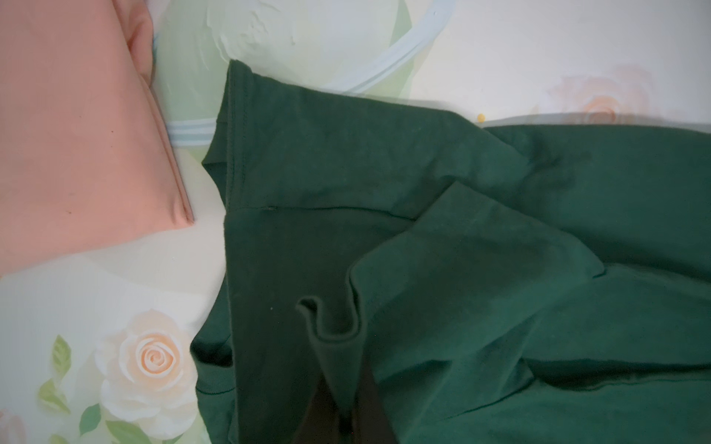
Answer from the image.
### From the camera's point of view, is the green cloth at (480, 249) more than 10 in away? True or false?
False.

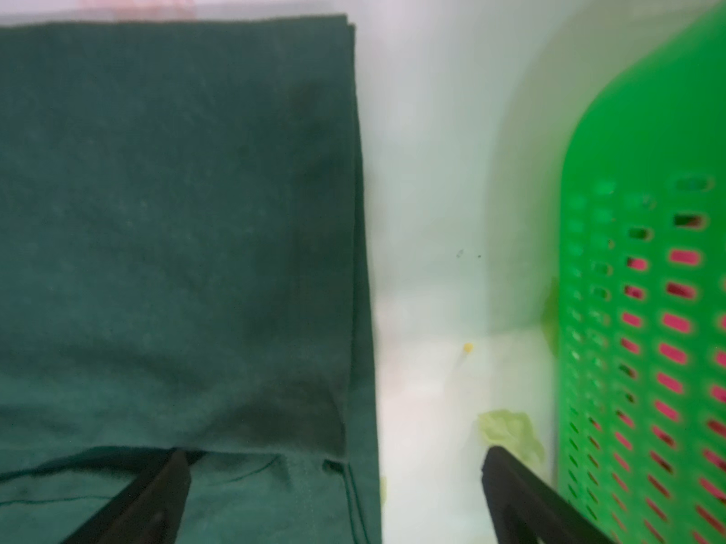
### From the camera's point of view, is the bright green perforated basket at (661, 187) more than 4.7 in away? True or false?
False.

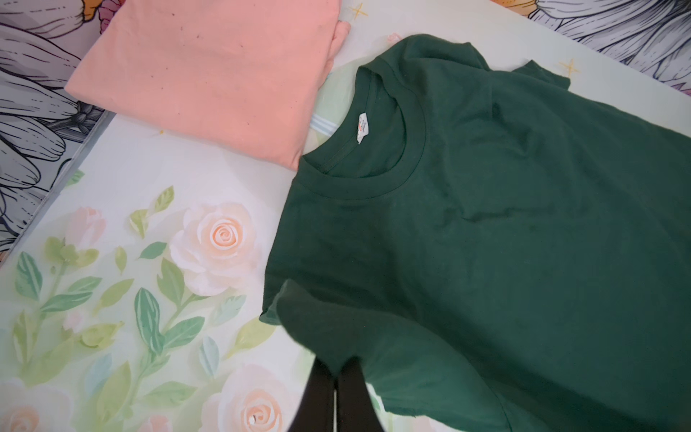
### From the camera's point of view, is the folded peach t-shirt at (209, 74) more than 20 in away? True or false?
False.

